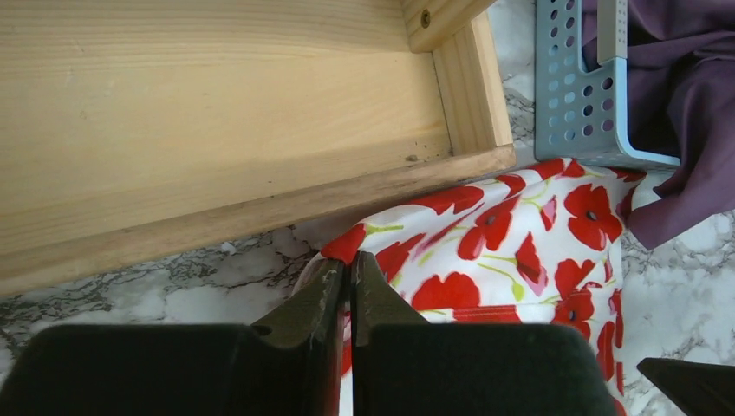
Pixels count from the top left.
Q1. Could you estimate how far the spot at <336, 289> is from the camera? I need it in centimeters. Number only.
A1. 11.1

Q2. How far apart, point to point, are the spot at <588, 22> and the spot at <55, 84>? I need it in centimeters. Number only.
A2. 34.7

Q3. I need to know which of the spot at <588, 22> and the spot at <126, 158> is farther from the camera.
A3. spot at <588, 22>

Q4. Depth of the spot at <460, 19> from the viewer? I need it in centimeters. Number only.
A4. 22.9

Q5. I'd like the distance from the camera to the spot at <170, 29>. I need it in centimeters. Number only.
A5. 21.0

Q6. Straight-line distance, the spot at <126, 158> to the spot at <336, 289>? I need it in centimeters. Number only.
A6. 15.9

